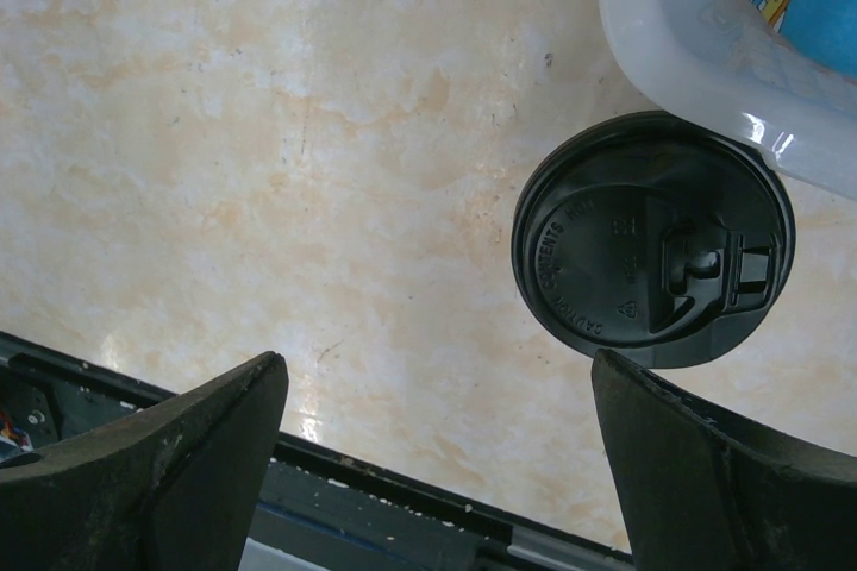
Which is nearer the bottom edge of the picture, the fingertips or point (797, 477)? Point (797, 477).
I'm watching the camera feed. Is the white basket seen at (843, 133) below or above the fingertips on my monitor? Above.
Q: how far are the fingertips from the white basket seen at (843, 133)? 12.2 centimetres.
